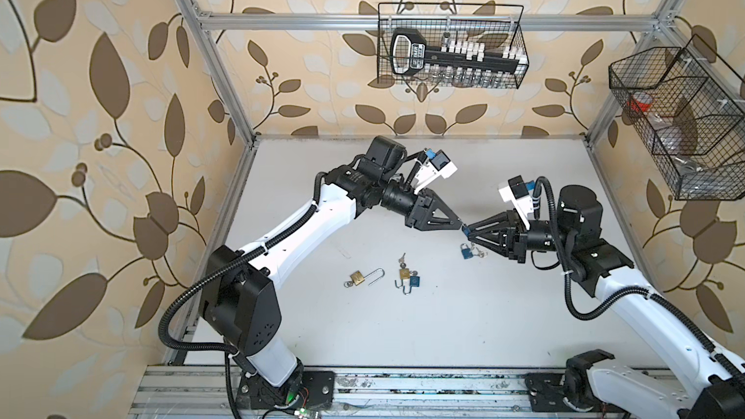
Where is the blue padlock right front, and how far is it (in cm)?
(466, 253), 95.3 cm
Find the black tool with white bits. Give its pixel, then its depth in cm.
(411, 55), 86.3 cm
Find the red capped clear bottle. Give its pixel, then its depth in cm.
(641, 101), 89.1 cm
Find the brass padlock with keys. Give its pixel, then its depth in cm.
(404, 273), 91.5 cm
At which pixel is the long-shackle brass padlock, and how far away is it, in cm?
(357, 277), 91.0 cm
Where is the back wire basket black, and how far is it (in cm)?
(496, 26), 92.5 cm
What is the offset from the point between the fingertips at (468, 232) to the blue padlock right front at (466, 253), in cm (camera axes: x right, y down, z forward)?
4.4, 9.7, 25.7
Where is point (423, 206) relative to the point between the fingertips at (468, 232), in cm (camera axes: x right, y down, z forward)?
-8.9, -5.5, -4.6
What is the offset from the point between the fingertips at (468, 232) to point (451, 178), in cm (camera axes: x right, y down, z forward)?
-3.6, -10.5, -3.5
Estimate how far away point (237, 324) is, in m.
0.448
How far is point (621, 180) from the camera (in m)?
1.151
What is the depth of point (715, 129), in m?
0.737
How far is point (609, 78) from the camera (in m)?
0.891
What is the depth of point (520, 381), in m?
0.769
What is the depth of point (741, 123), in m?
0.688
